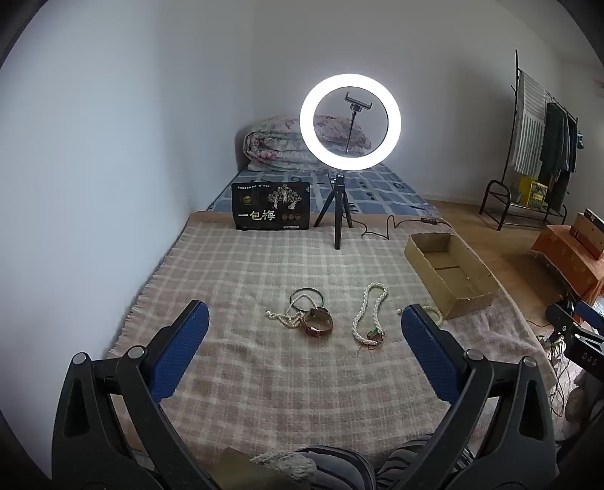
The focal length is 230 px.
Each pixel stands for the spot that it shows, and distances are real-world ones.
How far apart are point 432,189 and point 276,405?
7.145 ft

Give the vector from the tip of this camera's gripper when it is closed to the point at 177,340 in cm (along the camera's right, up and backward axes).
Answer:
(-5.1, -0.7, 5.2)

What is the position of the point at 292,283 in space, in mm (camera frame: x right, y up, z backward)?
(-23, -103, -521)

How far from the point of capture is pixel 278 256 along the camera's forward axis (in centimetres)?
60.7

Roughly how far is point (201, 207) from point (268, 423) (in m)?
0.794

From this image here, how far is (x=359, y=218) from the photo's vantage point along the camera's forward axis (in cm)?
80.3

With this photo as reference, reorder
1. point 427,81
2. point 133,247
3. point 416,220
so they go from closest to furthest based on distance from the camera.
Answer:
point 133,247, point 416,220, point 427,81

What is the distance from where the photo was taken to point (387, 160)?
179.6 centimetres

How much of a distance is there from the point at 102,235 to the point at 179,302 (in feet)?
0.722

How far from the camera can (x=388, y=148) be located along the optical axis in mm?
552

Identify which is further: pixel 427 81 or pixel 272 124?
pixel 427 81

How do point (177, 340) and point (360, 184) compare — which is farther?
point (360, 184)

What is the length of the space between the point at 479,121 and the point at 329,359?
2378 mm

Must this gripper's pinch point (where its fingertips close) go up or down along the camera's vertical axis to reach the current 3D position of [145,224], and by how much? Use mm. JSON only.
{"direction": "up", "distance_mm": 68}

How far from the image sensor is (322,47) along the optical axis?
131.3 centimetres

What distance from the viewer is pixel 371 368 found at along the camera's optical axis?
13.37 inches

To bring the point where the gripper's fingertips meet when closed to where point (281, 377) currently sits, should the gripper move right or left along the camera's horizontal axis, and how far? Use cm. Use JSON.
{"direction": "left", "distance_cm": 3.5}

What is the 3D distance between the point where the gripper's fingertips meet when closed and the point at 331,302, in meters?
0.364

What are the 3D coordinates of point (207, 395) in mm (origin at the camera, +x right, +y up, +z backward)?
(-150, -249, -284)

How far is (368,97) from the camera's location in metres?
0.489

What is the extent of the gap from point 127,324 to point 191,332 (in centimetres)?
44.3

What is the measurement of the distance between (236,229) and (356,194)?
2.018 feet

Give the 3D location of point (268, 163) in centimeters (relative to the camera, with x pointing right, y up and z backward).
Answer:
(-20.1, 44.0, -131.0)

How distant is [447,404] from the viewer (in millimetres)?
257

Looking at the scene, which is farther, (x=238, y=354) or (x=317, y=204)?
(x=317, y=204)

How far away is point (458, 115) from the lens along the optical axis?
151.8 centimetres

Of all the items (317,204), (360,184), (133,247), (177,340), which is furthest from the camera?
(360,184)
